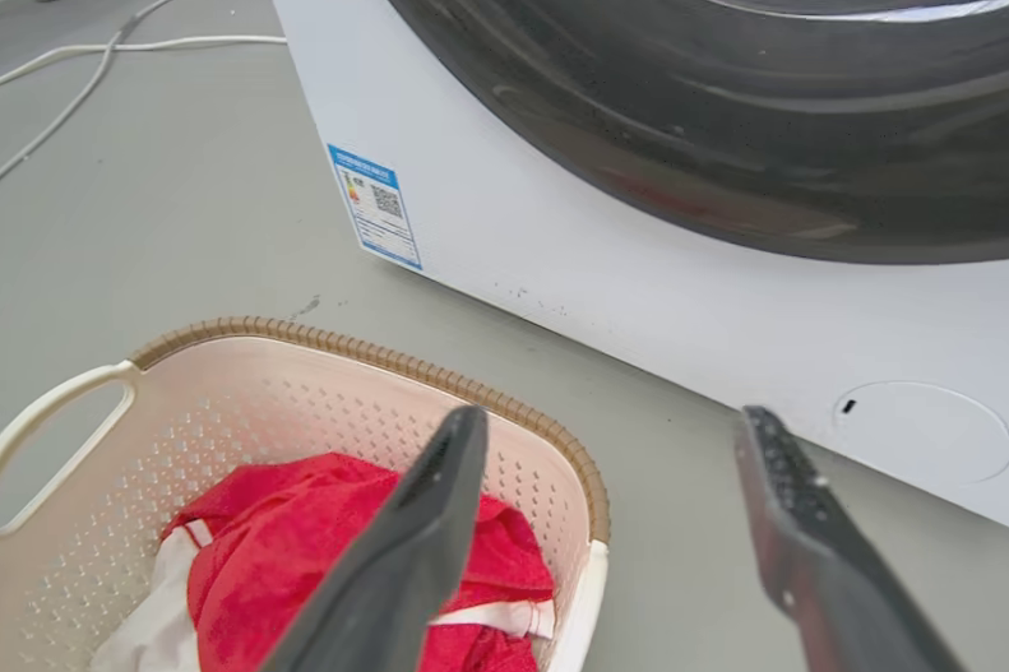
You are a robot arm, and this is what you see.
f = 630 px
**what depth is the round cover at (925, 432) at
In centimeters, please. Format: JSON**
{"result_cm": 43.4}

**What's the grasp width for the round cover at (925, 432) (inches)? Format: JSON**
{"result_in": 4.7}

